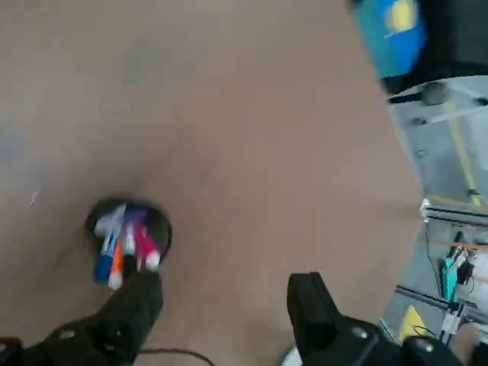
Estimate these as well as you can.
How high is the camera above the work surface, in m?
About 0.445 m
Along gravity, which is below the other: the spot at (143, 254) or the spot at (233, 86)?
The spot at (233, 86)
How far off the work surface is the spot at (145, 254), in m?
About 0.129 m
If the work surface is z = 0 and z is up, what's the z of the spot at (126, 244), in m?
About 0.104 m
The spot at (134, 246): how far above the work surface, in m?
About 0.109 m
